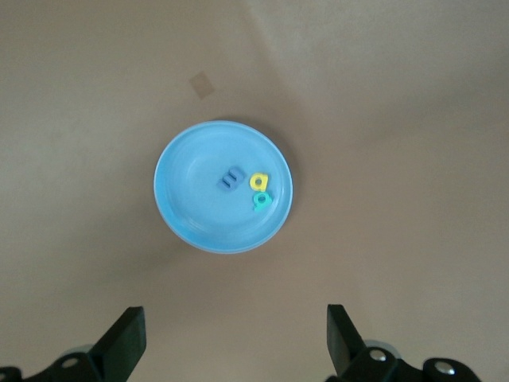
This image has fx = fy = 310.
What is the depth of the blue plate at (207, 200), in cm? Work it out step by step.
Real size ≈ 19.6 cm
Edge pixels: (154, 187), (292, 187)
Size in the image = 292 − 154 = 138 px
Depth = focal length × real size ÷ size in the image = 310 × 19.6 ÷ 138 = 44.0 cm
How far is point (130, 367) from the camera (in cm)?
13.3
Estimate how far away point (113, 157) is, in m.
0.452
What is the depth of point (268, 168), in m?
0.445
